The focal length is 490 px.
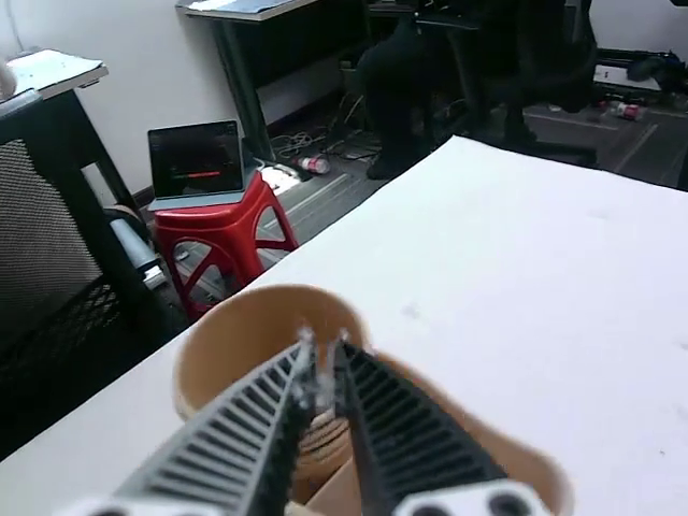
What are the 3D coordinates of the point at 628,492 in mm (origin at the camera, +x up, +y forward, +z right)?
(-138, 280, 169)

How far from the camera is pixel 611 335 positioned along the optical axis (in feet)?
1.157

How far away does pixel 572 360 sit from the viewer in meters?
0.342

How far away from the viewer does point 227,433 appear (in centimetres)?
9.0

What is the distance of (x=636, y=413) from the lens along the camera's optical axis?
31.3cm

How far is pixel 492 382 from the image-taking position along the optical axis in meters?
0.336

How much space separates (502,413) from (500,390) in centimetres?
1.6

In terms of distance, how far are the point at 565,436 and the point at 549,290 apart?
0.118m

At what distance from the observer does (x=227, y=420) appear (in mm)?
92

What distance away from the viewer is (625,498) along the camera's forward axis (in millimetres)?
279

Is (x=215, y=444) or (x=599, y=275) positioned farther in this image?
(x=599, y=275)

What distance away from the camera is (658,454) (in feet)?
0.969

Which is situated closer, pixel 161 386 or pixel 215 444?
pixel 215 444

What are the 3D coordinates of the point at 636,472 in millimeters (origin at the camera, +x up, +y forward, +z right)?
(-130, 289, 179)

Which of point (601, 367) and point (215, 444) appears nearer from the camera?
point (215, 444)

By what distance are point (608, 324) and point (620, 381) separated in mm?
47

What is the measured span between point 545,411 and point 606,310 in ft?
0.338
